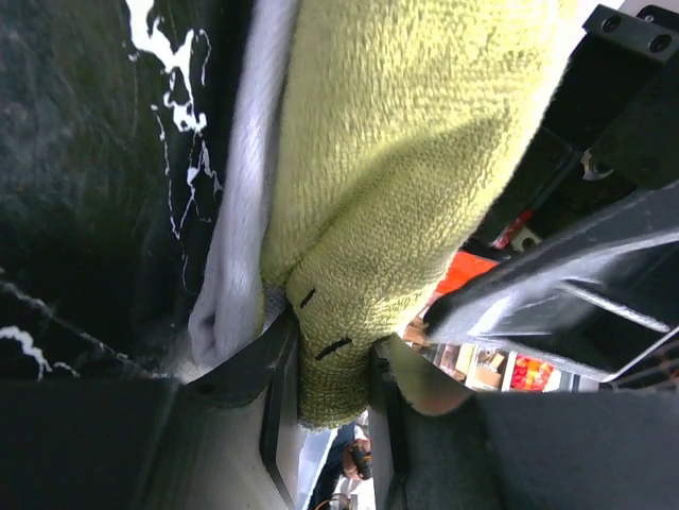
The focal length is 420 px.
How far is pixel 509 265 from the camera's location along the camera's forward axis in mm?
97

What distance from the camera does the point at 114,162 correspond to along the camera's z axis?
0.219ft

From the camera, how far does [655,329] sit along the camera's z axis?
122 mm

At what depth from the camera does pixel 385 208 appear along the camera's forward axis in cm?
9.7

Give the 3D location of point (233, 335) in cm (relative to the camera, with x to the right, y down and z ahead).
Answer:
(-2.9, 2.1, 11.3)

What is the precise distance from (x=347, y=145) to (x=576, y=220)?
0.396ft

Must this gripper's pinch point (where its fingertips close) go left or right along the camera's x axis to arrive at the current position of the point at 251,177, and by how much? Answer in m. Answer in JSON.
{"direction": "left", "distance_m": 0.019}

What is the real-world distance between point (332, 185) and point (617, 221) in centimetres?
6.9

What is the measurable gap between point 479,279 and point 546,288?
2.1cm

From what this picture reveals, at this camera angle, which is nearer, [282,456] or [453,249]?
[282,456]

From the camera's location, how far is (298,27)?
3.43 inches

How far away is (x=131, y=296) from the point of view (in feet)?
0.273

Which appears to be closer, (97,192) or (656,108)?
(97,192)

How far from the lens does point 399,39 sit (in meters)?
0.079

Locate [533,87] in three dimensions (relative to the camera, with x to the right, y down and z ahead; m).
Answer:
(0.039, -0.035, 0.083)

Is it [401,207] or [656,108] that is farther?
[656,108]

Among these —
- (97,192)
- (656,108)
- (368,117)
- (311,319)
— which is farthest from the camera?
(656,108)

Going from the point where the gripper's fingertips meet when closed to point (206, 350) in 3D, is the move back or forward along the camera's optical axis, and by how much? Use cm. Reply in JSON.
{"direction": "back", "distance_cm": 3.2}

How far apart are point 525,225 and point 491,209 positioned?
0.015m

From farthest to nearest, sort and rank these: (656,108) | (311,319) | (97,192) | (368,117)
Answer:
1. (656,108)
2. (311,319)
3. (368,117)
4. (97,192)

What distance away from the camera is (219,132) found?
0.093 metres

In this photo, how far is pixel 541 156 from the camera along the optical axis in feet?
0.523

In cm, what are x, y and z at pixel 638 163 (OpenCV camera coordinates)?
(10.0, -3.2, 13.8)

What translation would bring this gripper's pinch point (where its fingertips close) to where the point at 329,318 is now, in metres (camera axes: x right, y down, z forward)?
(-0.001, -0.004, -0.039)

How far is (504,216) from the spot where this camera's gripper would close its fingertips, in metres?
0.081

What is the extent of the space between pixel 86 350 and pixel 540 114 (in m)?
0.103

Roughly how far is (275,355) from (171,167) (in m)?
0.045
